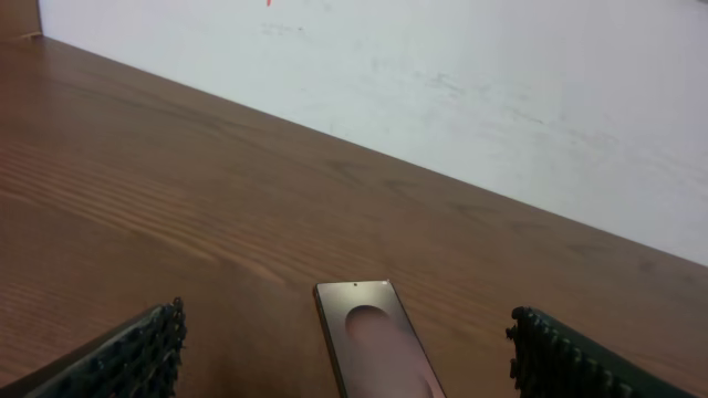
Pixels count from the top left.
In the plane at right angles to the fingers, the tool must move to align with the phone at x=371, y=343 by 1.2 cm right and 15.2 cm down.
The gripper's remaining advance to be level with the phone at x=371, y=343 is 13.2 cm.
